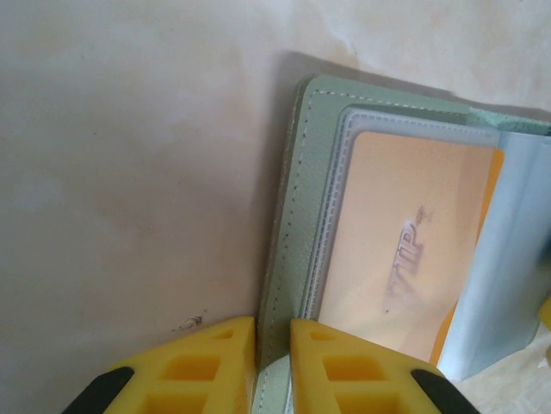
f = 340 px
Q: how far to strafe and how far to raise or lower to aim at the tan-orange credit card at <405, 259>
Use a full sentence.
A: For the TCP to aim directly at the tan-orange credit card at <405, 259>, the required in-plane correction is 4.1 cm to the right and 1.3 cm up.
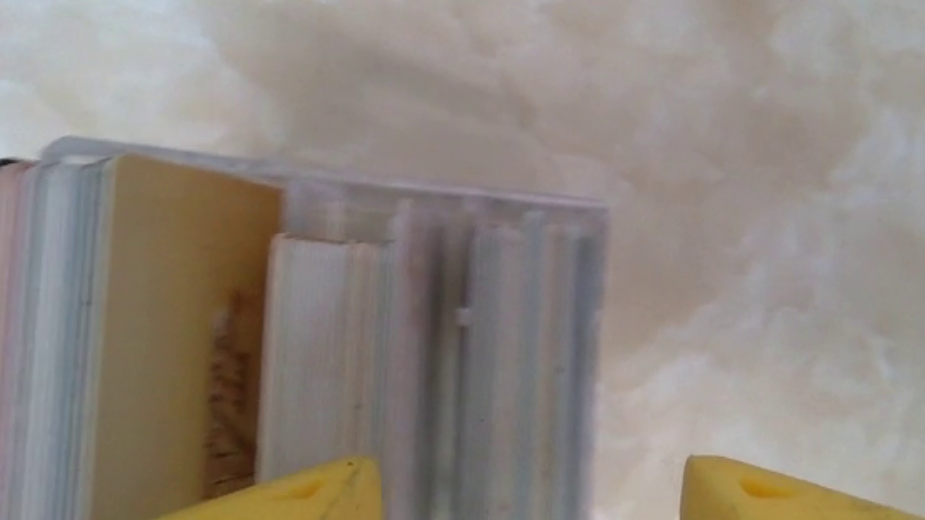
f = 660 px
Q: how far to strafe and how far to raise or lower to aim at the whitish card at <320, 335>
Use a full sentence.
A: For the TCP to aim directly at the whitish card at <320, 335>, the required in-plane correction is 3.2 cm to the left and 1.6 cm up.
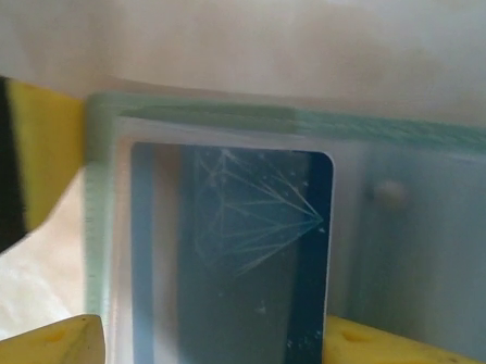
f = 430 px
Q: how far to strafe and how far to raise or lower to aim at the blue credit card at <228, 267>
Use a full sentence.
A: For the TCP to aim directly at the blue credit card at <228, 267>, the required in-plane correction is 0.6 cm to the right and 0.7 cm up.
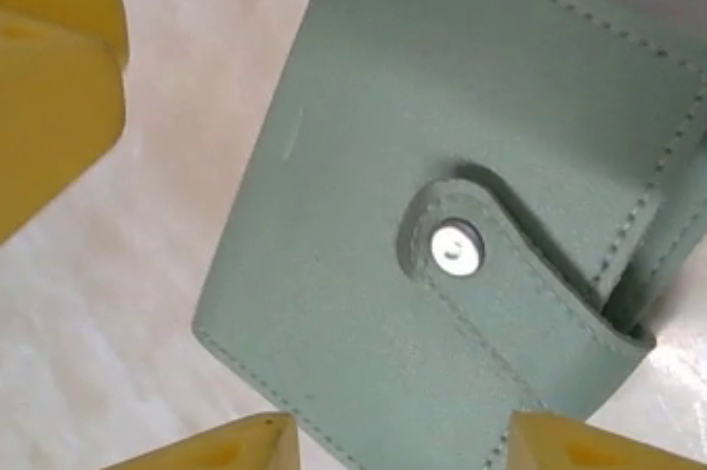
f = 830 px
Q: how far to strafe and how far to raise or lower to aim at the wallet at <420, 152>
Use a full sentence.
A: For the TCP to aim directly at the wallet, the required in-plane correction is 0.3 cm to the right and 0.9 cm up.
